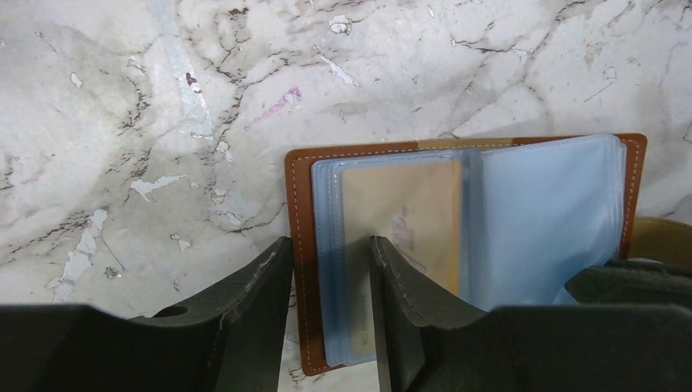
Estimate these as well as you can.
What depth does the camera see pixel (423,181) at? 15.5 centimetres
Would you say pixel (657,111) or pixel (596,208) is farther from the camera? pixel (657,111)
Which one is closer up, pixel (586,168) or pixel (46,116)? pixel (46,116)
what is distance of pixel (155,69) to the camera 13.0 centimetres
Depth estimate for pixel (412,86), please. 14.9 centimetres
